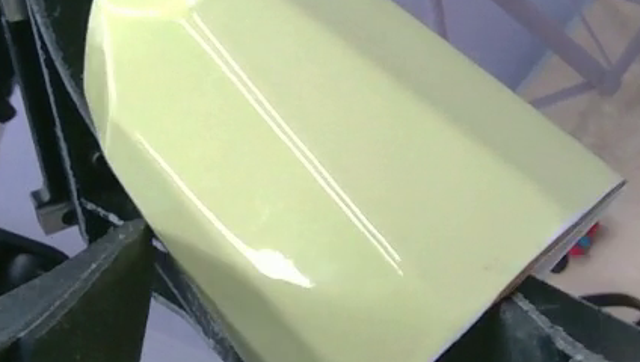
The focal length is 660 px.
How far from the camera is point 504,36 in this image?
2.605 feet

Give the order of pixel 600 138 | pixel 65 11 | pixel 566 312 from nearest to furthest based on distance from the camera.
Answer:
pixel 566 312 → pixel 65 11 → pixel 600 138

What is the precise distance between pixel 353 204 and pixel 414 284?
0.052 ft

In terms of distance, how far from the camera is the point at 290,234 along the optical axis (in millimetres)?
110

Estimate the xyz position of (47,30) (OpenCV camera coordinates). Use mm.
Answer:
(-77, -42, 179)

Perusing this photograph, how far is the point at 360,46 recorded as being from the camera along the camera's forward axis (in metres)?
0.121

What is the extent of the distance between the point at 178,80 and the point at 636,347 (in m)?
0.088

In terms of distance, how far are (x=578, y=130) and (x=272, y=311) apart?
612 mm

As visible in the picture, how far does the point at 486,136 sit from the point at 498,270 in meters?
0.023

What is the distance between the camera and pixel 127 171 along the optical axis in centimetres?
13.5

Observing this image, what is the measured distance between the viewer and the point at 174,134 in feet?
0.404

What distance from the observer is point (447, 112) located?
11.3 centimetres

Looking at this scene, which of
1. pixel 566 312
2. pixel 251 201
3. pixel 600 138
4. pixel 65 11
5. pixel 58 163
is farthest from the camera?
pixel 600 138

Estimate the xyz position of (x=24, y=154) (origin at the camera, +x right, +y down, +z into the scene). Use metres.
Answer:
(-0.331, -0.030, 0.719)

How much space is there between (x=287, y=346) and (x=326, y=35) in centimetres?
5.6

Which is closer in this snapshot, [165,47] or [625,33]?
[165,47]

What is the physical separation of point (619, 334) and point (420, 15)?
72.0 centimetres

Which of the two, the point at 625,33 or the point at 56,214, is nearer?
the point at 56,214

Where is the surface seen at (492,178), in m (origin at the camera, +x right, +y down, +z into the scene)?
(0.028, 0.000, 0.107)

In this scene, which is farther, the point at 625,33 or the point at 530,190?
the point at 625,33

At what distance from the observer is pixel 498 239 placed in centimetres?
10.3

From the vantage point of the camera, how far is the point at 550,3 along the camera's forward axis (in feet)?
2.574

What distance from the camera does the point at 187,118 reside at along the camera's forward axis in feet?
0.402
